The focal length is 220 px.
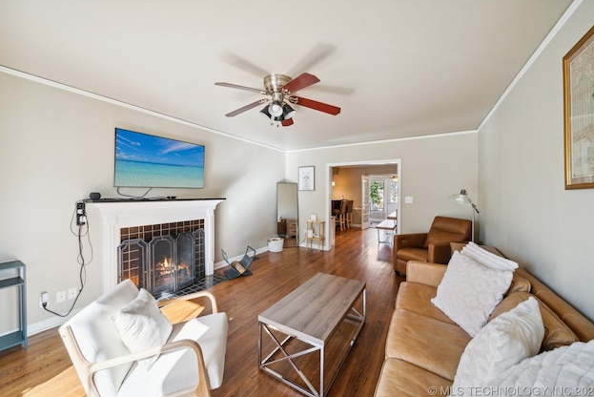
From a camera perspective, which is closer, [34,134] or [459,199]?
[34,134]

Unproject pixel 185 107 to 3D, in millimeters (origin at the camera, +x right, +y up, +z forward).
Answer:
(-1432, 1168, 2766)

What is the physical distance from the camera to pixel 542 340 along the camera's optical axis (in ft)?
2.99

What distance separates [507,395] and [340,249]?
15.0ft

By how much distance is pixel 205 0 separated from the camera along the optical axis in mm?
1229

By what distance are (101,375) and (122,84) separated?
245 centimetres

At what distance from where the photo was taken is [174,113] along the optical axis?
117 inches

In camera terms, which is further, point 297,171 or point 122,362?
point 297,171

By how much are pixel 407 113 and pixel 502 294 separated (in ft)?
7.66

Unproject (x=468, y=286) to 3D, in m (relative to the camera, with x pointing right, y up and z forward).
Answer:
(1.25, -0.64, 1.56)

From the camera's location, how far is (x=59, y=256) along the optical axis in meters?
2.22

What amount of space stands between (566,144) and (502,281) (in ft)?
2.93

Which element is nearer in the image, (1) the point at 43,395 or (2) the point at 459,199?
(1) the point at 43,395

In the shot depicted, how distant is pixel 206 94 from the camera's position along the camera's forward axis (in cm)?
239

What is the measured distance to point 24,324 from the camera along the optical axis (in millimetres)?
1872

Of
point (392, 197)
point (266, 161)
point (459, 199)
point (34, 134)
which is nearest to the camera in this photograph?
point (34, 134)

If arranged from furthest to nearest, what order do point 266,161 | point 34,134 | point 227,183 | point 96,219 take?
point 266,161
point 227,183
point 96,219
point 34,134

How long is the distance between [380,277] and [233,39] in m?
3.64

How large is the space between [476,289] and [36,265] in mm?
3830

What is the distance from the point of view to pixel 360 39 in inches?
59.6

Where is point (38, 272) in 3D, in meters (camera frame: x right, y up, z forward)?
(-2.52, -0.72, 2.10)

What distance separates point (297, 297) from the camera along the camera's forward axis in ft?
6.38

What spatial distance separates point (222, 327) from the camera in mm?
1585
